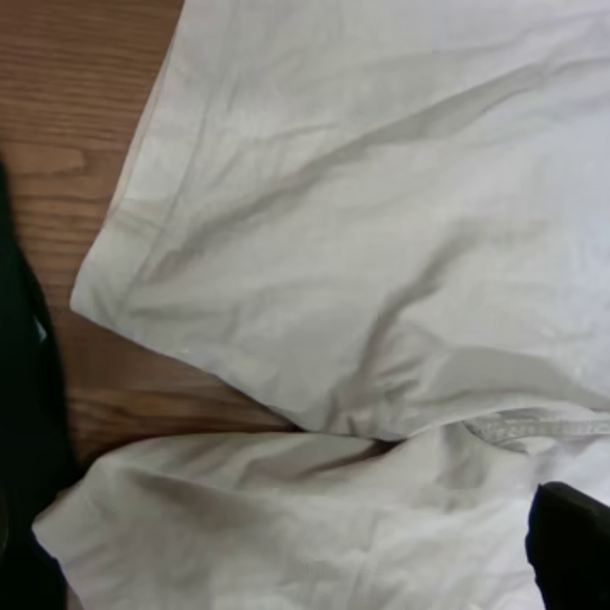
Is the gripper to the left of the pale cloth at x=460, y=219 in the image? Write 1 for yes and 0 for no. 1
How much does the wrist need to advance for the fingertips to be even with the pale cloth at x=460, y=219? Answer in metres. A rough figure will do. 0.22
